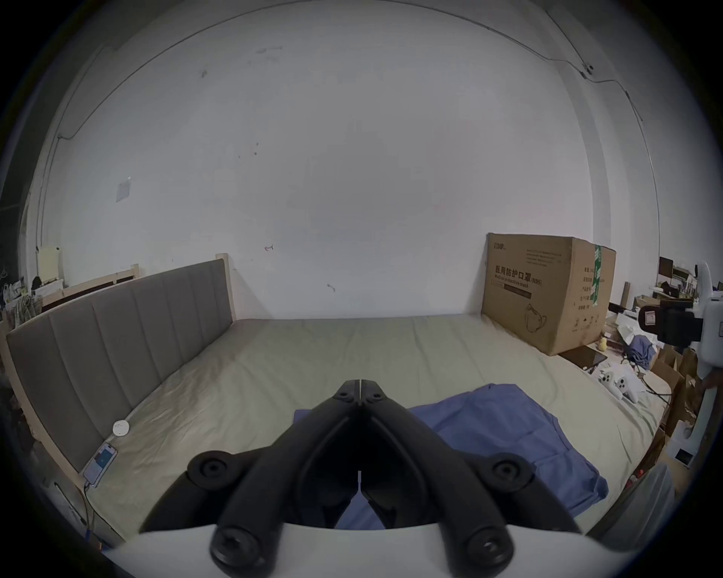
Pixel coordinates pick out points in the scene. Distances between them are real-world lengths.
The point at (377, 311) lies at a distance from the point at (231, 253) of about 35 inches.
In camera coordinates, the point at (377, 311) has a depth of 46 inches.
Measured in 3D, the distance from the point at (424, 217) to the point at (475, 205) is 14 inches.
From where the picture was taken, the point at (231, 253) is about 41 inches away.
Seen from the camera, the point at (437, 369) lies at a depth of 26 inches.
